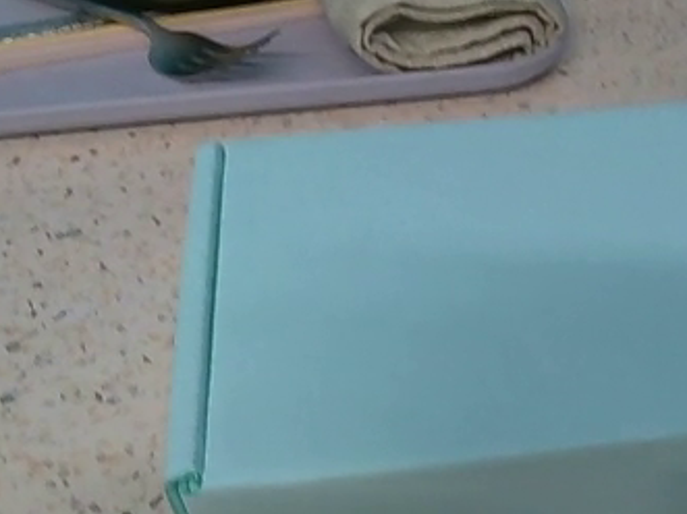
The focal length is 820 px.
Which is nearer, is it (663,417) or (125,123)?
(663,417)

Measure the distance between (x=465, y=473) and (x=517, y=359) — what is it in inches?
1.02

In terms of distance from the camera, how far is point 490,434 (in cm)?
14.4

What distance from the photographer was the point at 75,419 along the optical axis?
207mm

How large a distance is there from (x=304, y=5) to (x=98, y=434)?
0.646 feet

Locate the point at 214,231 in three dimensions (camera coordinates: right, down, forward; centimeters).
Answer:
(-2.9, -0.6, 19.1)

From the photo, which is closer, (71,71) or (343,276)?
(343,276)

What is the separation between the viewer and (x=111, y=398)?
0.21 meters

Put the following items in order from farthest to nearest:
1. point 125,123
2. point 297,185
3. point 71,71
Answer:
point 71,71 > point 125,123 > point 297,185

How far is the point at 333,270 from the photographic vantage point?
0.582 ft

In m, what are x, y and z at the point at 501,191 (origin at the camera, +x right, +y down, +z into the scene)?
(0.038, -0.015, 0.191)

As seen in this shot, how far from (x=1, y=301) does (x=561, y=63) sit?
20.8 centimetres

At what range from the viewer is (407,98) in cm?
28.9

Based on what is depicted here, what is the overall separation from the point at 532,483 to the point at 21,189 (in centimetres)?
19.9

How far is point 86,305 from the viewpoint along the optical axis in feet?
0.77

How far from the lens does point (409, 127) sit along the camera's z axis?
212mm

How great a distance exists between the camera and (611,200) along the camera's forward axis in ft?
0.61

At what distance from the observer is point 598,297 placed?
0.540 ft

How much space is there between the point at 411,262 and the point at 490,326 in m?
0.03

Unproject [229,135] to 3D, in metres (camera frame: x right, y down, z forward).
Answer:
(-0.039, -0.042, 0.287)

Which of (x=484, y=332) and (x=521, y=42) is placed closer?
(x=484, y=332)

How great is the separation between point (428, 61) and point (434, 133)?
7.7cm

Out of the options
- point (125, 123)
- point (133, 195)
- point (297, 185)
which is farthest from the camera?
point (125, 123)
